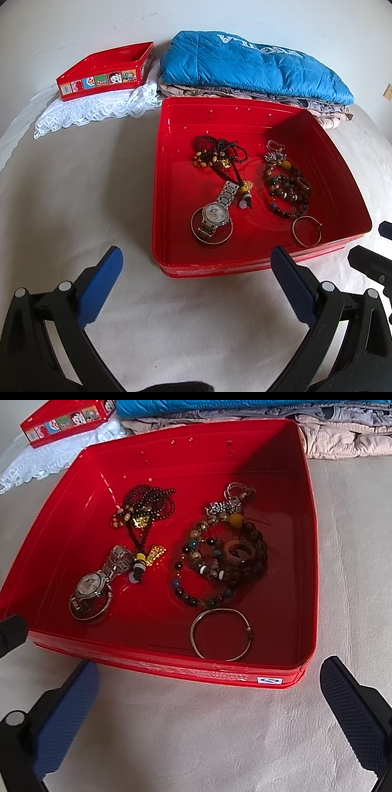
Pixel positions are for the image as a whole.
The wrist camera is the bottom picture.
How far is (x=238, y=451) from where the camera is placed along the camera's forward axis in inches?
10.42

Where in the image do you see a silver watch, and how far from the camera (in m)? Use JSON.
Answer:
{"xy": [93, 587], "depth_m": 0.242}

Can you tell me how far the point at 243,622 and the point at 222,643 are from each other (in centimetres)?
2.3

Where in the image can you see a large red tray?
(306, 527)

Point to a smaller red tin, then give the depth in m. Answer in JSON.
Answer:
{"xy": [71, 406], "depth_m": 0.379}

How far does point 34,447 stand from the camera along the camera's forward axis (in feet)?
1.536

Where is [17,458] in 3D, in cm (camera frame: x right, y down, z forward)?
(-40.8, -30.0, 46.4)

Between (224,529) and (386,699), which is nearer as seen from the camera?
(386,699)

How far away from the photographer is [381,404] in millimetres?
227

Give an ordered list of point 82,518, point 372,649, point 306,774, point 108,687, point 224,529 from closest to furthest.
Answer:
point 306,774 → point 372,649 → point 108,687 → point 224,529 → point 82,518

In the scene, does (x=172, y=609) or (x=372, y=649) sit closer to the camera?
(x=372, y=649)

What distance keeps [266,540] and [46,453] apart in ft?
1.455

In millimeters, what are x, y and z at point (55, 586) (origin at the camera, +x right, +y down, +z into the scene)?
(-153, -9, 271)

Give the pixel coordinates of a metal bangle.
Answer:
(221, 634)

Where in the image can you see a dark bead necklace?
(145,509)

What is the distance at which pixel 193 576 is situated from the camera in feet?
0.791

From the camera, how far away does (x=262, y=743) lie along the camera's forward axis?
0.545 ft

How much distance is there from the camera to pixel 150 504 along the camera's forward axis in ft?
0.954

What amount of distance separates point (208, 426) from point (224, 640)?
20.9 cm

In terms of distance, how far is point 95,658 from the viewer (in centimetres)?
20.3

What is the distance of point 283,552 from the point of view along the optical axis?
228 millimetres

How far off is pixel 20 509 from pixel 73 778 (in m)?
0.422
